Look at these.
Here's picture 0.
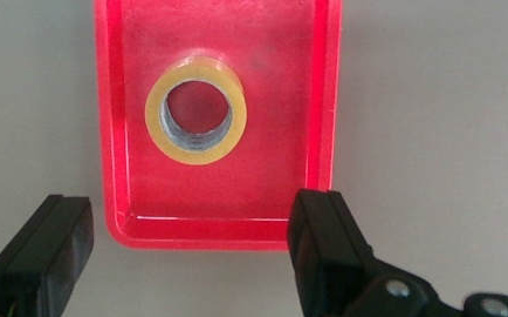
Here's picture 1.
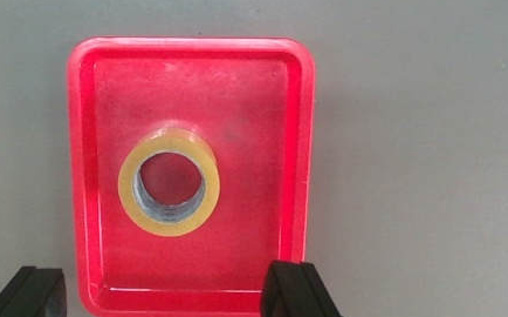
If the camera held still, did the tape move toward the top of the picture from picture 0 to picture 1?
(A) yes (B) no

(B)

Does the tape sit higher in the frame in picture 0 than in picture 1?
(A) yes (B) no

(A)

